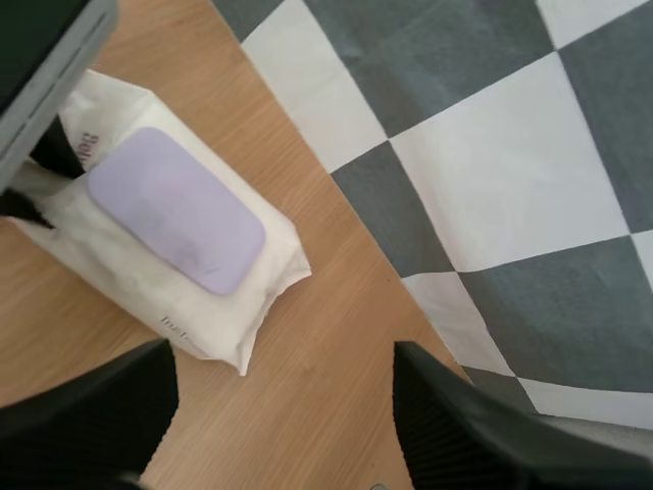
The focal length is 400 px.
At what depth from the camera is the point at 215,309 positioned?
0.262 metres

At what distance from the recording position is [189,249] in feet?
0.818

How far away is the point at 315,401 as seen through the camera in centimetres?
38.0

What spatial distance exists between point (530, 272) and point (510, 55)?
0.632ft

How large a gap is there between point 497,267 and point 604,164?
0.131 meters

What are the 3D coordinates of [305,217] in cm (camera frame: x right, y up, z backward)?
(-2.4, 3.2, -40.8)

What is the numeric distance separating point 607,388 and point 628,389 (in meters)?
0.017

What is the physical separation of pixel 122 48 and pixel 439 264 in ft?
1.182

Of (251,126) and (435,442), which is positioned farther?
(251,126)

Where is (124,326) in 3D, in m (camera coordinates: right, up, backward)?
(-0.149, -0.056, -0.287)

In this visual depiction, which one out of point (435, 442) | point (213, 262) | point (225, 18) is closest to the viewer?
point (435, 442)

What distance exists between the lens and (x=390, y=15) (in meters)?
0.328

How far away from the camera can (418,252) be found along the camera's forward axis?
44.6 cm

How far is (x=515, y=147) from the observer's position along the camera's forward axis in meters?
0.329

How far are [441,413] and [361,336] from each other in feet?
1.171

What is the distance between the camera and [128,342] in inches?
11.31

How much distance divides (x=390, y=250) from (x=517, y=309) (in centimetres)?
15.0

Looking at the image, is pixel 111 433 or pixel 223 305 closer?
pixel 111 433

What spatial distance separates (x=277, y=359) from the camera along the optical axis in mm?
362

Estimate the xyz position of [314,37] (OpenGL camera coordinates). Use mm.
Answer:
(-13, 196, -363)

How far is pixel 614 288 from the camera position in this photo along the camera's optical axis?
13.34 inches

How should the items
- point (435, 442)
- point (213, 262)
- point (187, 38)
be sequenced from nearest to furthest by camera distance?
point (435, 442) < point (213, 262) < point (187, 38)

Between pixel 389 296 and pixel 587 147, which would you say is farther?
pixel 389 296
